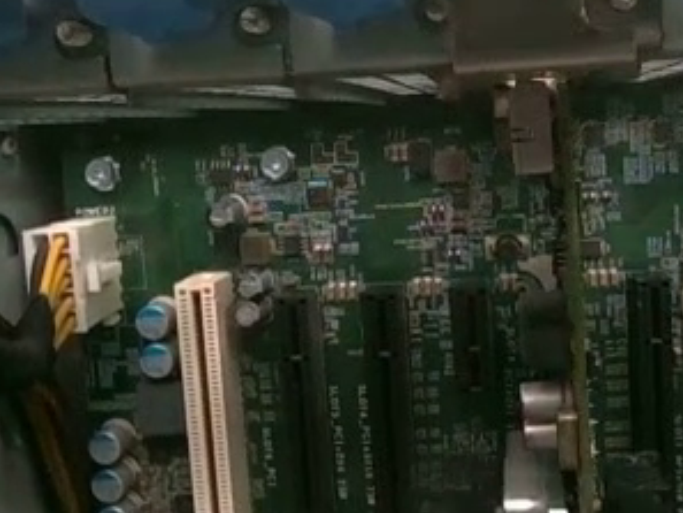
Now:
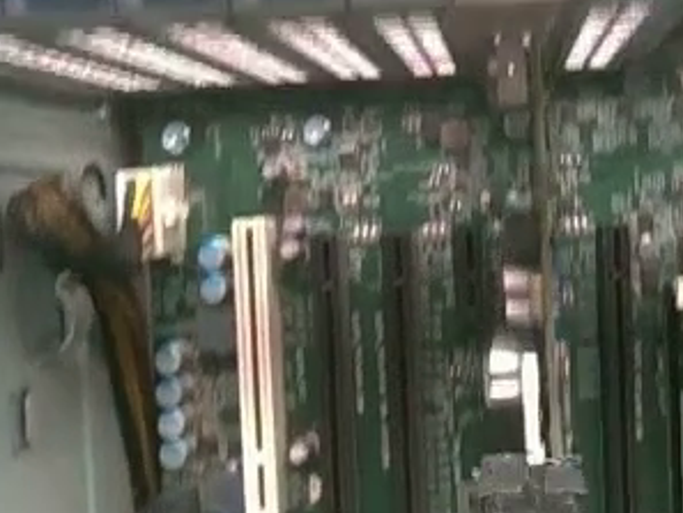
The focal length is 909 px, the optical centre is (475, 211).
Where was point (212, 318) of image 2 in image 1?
[157, 394]
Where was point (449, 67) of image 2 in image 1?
[443, 89]
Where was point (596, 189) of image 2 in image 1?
[628, 230]
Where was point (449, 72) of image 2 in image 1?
[442, 96]
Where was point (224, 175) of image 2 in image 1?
[166, 218]
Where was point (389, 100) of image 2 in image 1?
[368, 124]
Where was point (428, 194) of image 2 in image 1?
[420, 237]
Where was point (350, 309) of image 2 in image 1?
[326, 380]
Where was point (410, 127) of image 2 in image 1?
[395, 156]
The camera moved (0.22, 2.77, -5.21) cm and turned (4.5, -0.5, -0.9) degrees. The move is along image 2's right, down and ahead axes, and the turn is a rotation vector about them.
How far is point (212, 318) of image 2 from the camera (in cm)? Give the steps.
Same point in image 1: (157, 394)
Lens distortion: small
Without the rotation = (157, 394) rotated by (-4.5, 0.5, 0.9) degrees = (157, 464)
Disparity in y = 464 - 318 = 146 px
Pixels from centre = 464 - 211 = 253 px
Depth = (focal length * move down - pixels from centre * move ahead) / disparity = (909 * 2.77 - 253 * (-5.21)) / 146 = (2517.93 - (-1318.13)) / 146 = 3836.06 / 146 = 26.3 cm
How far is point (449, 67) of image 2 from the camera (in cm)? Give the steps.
Same point in image 1: (443, 89)
Lens distortion: small
Without the rotation = (443, 89) rotated by (-4.5, 0.5, 0.9) degrees = (452, 161)
Disparity in y = 161 - 67 = 94 px
Pixels from centre = 161 - 211 = -50 px
Depth = (focal length * move down - pixels from centre * move ahead) / disparity = (909 * 2.77 - (-50) * (-5.21)) / 94 = (2517.93 - 260.5) / 94 = 2257.43 / 94 = 24.0 cm
